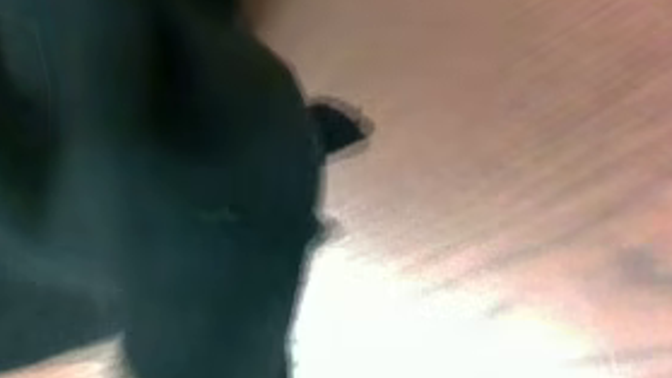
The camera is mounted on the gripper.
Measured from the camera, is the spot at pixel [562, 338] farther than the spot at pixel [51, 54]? Yes
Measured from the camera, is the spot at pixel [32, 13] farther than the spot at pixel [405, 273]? No
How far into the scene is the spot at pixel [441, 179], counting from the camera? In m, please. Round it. 0.35
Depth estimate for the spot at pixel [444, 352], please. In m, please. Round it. 0.37
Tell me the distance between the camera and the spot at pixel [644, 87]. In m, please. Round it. 0.35
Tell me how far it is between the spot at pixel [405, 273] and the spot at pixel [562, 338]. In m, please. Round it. 0.07
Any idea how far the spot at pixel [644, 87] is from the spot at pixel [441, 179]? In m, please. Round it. 0.09
